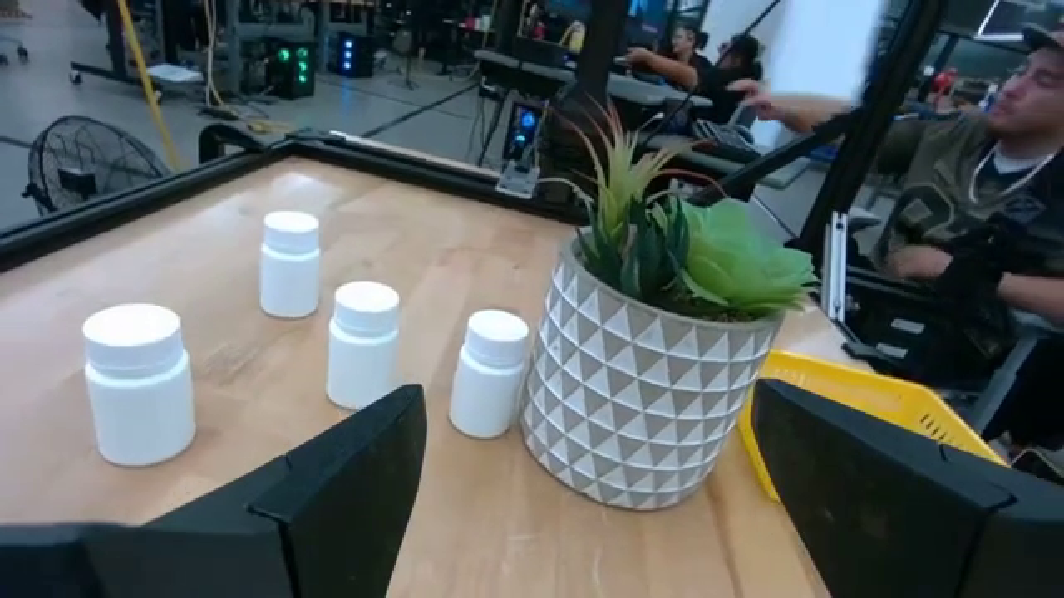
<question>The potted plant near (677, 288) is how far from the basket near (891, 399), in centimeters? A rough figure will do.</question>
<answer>25 cm.</answer>
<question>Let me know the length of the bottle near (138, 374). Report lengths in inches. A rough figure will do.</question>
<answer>3 in.</answer>
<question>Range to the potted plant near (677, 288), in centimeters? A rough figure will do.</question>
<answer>26 cm.</answer>
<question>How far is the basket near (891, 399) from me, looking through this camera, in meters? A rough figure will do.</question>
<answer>0.39 m.</answer>
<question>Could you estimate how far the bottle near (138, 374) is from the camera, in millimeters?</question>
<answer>237 mm.</answer>
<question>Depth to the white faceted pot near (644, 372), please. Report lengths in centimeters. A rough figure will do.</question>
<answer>26 cm.</answer>
